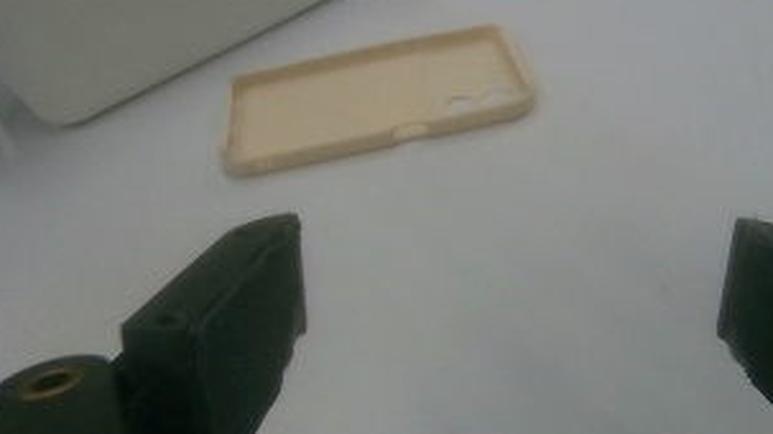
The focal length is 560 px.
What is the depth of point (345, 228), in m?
0.255
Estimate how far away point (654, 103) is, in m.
0.295
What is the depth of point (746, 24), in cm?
33.7
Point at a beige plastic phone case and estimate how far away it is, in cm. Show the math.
Pixel: (437, 85)
Endpoints: (227, 130), (521, 65)
Span in pixels = sqrt((521 - 227)**2 + (130 - 65)**2) = 301 px
True span ~ 16.9 cm
Distance from the camera = focal length * true span / span in pixels = 560 * 16.9 / 301 = 31.4 cm
